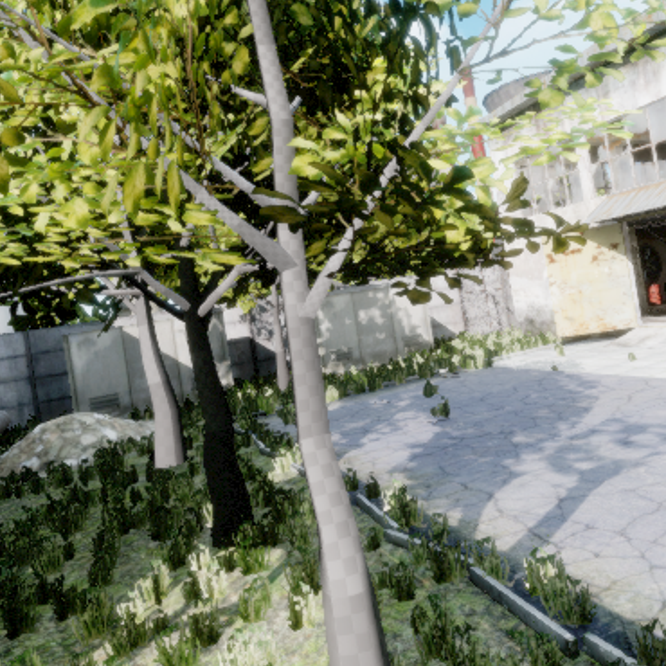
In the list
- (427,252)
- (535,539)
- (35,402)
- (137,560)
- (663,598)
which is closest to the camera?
(663,598)

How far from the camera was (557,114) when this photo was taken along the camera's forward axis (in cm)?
2197

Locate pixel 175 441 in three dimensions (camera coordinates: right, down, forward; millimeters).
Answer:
(-3439, 2350, 13204)

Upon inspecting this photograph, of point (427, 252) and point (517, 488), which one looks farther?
point (427, 252)

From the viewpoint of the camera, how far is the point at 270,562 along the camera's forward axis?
23.9 feet

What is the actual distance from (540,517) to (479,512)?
0.81 metres

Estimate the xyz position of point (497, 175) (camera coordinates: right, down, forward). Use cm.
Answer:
(770, -737, 2583)

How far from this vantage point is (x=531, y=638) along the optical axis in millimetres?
4915

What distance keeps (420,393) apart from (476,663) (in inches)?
496

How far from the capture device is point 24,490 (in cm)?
1258

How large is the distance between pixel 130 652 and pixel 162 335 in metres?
16.2

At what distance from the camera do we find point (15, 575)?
7.60 meters

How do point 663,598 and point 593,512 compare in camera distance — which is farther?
point 593,512

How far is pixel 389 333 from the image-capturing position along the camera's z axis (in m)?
24.8

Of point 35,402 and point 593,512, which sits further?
point 35,402

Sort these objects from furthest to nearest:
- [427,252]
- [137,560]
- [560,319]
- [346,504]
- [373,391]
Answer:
[427,252], [560,319], [373,391], [137,560], [346,504]

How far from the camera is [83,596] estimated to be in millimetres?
6220

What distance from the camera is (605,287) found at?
67.4ft

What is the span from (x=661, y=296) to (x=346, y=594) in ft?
97.1

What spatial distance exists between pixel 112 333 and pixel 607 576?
18.4 metres

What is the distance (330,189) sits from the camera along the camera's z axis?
2.73 m

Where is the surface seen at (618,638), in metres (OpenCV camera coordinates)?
(2.31, 2.43, 4.70)

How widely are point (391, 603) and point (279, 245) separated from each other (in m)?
3.96
